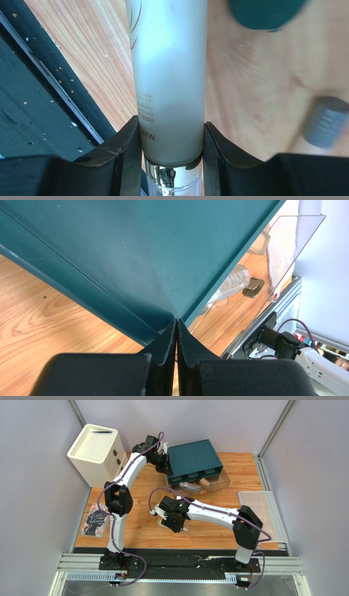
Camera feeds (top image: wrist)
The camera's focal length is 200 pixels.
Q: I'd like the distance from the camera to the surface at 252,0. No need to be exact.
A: 0.15 meters
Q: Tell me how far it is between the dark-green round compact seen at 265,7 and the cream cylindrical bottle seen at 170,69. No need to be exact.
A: 0.10 meters
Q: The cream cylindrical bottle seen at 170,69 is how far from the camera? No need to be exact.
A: 0.10 meters
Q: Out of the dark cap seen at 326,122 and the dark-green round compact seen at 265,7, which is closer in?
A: The dark-green round compact
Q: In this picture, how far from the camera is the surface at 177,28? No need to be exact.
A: 0.09 meters
